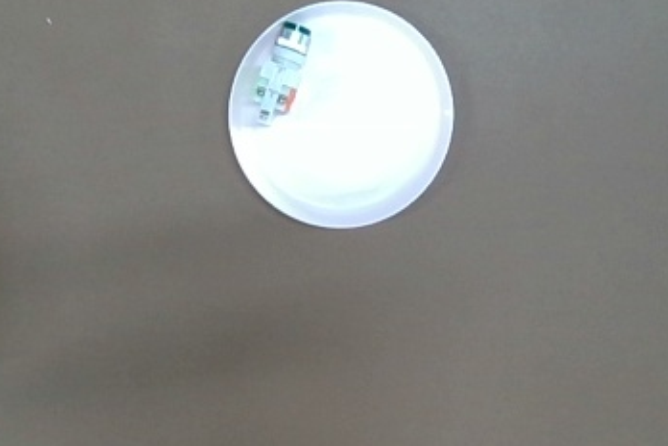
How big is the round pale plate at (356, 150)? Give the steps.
Real span ≈ 18.5 cm
Edges: (340, 0), (340, 227)
Apparent span = 227 - 0 = 227 px
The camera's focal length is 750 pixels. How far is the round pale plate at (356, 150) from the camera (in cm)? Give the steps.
Depth = focal length × real span / apparent span = 750 × 18.5 / 227 = 61.1 cm
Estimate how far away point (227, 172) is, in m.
0.64
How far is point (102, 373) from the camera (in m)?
0.67
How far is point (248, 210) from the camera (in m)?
0.64
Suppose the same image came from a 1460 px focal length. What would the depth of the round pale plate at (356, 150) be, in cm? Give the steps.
Depth = focal length × real span / apparent span = 1460 × 18.5 / 227 = 119.0 cm
